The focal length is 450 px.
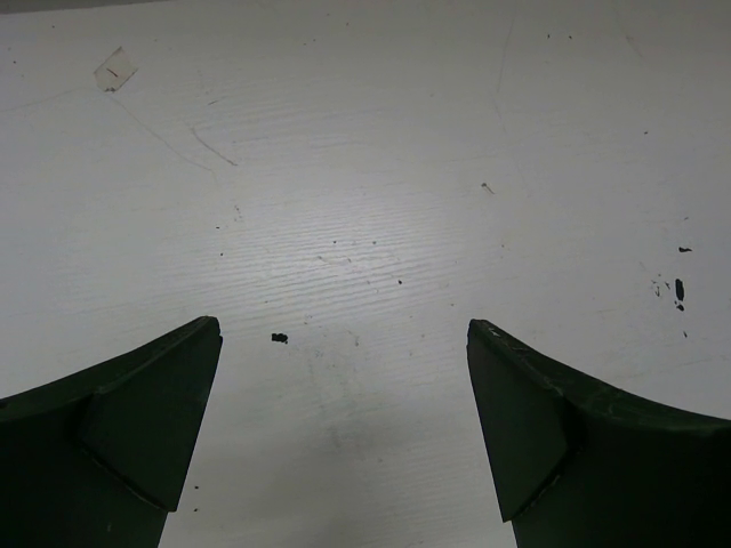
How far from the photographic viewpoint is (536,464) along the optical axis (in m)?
0.092

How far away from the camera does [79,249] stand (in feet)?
0.921

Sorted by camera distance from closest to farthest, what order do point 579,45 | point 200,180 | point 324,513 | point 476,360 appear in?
point 476,360
point 324,513
point 200,180
point 579,45

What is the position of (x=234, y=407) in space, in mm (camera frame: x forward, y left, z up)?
(275, 75, -79)

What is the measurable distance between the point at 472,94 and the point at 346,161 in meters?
0.107

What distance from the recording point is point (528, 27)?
0.338 meters

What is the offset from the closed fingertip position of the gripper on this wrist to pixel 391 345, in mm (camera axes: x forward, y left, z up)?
(141, -28, -27)

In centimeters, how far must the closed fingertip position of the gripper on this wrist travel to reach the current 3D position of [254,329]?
14.8

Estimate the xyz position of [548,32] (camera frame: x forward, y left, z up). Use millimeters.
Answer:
(339, -147, 188)

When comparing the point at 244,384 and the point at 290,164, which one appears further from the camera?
the point at 290,164

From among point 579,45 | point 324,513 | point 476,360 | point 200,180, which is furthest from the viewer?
point 579,45

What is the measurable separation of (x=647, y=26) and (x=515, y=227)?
20.4 cm

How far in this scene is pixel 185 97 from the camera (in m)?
0.303

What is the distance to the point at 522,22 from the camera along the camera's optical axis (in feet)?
1.109

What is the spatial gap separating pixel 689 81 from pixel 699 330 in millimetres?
193

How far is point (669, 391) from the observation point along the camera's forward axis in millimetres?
303

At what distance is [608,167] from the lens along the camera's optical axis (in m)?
0.325

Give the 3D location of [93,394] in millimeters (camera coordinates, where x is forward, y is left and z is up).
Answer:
(83, 49, -22)

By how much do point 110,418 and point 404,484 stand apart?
0.755 feet

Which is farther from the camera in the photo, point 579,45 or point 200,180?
point 579,45

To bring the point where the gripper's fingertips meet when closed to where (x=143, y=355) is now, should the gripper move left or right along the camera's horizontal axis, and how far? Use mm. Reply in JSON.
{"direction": "left", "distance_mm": 46}

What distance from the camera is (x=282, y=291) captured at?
28.9cm

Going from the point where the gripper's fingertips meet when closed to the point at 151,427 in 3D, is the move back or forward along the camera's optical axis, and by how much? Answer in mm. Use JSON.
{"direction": "back", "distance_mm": 47}

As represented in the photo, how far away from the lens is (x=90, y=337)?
0.273 metres

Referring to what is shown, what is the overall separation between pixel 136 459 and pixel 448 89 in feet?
1.013

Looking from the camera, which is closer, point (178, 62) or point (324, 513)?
point (324, 513)

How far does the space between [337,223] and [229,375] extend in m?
0.119
